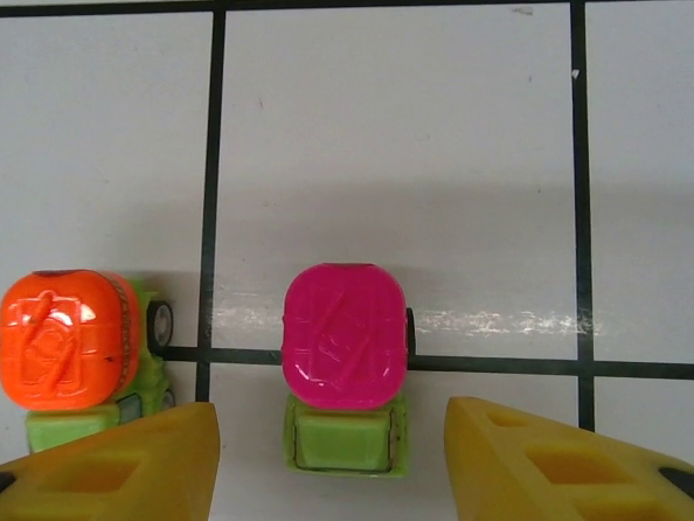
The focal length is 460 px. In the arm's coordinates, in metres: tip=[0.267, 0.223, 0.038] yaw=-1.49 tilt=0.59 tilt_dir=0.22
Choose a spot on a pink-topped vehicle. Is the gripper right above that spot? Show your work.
Pink-topped vehicle: pixel (342, 334)
Where the gripper would land: (330, 425)
Offset right in the image ≈ 0.004 m
Offset up in the image ≈ 0.019 m
Image right, in the arm's axes = (cos(yaw), sin(yaw)) = (cos(-1.49), sin(-1.49)) = (0.081, -0.997)
Image up, in the arm's axes = (-sin(yaw), cos(yaw)) = (0.997, 0.081)
Move = offset right × image right + offset up × image up = 0.004 × (0.081, -0.997) + 0.019 × (0.997, 0.081) = (0.019, -0.002) m
Goal = tip + move = (0.267, 0.223) + (0.019, -0.002) = (0.286, 0.221) m
Distance to move = √(0.019² + (-0.002)²) = 0.019 m
Lined up (within 0.02 m)? 0.019 < 0.02, so yes
